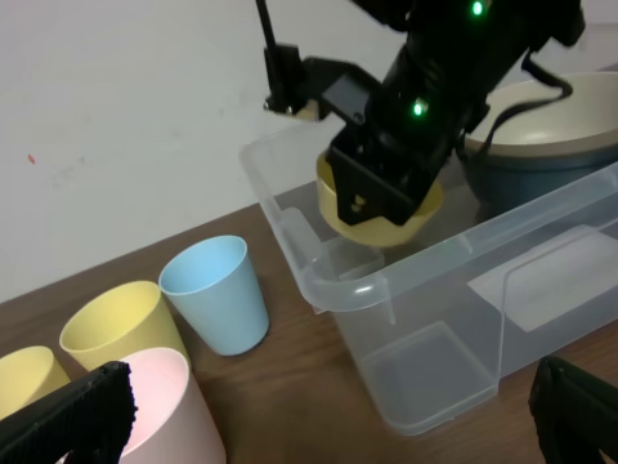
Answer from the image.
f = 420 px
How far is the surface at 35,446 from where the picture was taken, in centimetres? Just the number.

6.7

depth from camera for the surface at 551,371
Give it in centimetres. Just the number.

7.7

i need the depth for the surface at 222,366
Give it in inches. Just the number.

14.2

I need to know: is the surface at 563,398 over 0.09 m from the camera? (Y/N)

N

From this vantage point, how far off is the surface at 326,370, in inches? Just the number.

12.7

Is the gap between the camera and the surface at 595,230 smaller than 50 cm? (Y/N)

Y

